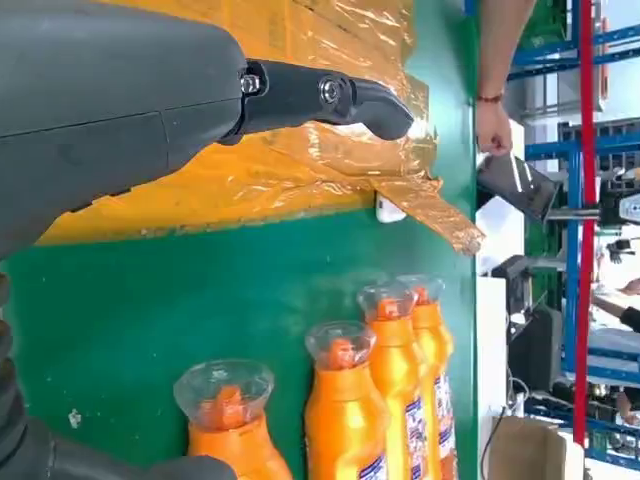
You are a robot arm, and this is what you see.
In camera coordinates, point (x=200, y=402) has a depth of 253 mm.
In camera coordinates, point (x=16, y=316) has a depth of 194 mm.
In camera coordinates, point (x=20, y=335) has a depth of 195 mm.
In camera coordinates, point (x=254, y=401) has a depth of 257 mm.
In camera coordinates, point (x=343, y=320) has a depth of 439 mm.
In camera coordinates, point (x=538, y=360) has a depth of 1076 mm.
